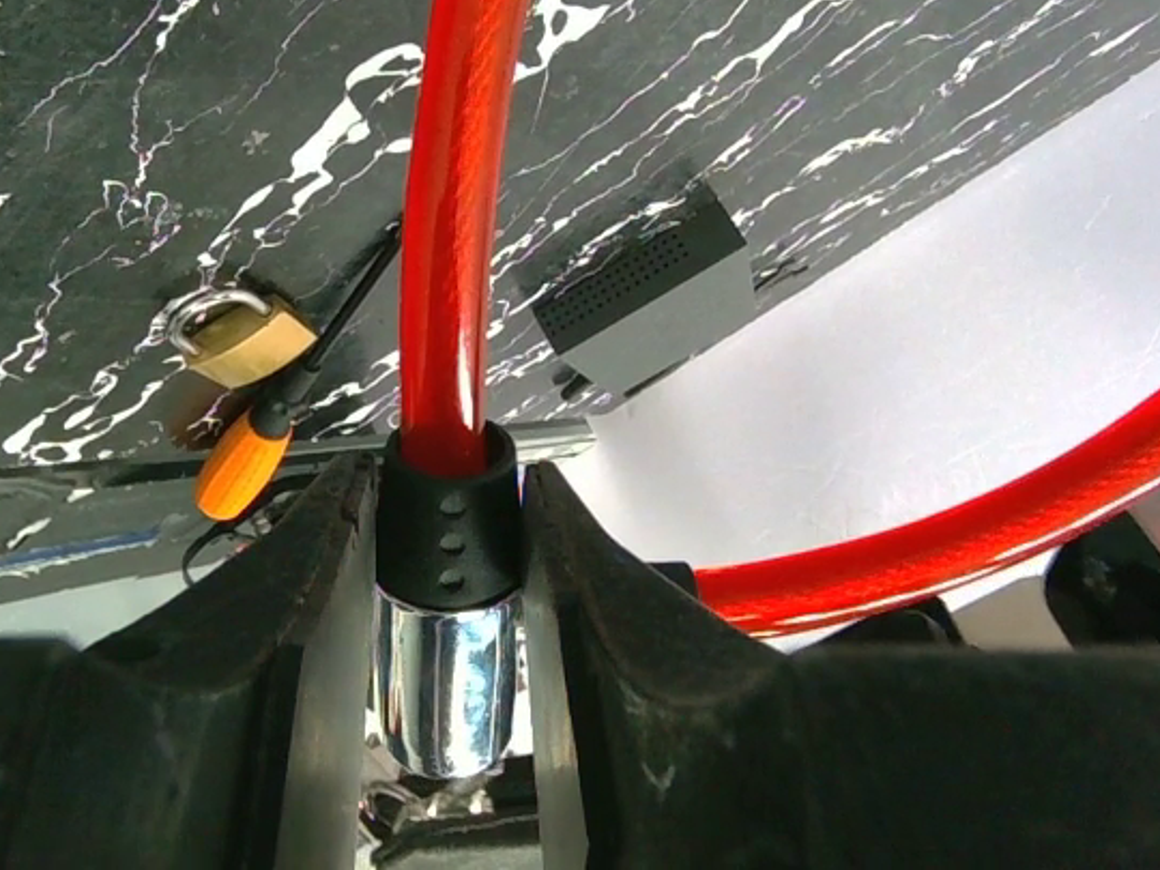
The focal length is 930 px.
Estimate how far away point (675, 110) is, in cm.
31.9
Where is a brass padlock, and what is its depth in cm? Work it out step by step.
Location: (254, 338)
Endpoints: (188, 362), (284, 301)
Size in the image = √((284 − 188)² + (362 − 301)²) = 114 px
Real size ≈ 3.7 cm
Distance from the camera = focal length × real size / size in the image = 930 × 3.7 / 114 = 30.2 cm
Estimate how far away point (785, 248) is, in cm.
55.5
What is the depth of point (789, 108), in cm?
36.3
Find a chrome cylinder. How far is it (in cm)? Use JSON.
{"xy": [443, 654], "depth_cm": 13.9}
